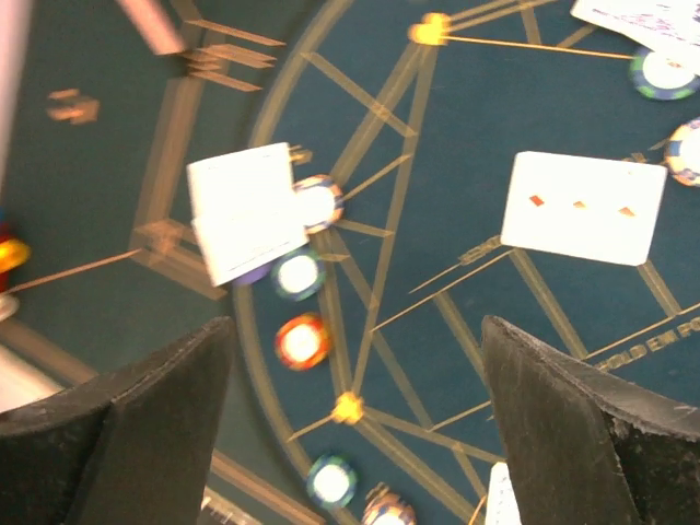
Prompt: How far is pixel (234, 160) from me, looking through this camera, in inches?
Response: 15.9 in

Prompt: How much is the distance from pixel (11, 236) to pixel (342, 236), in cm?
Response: 39.7 cm

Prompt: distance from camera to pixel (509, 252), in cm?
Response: 33.1 cm

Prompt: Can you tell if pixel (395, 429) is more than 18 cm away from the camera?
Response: yes

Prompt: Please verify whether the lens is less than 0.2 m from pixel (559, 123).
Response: no

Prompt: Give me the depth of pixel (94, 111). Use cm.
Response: 46.5 cm

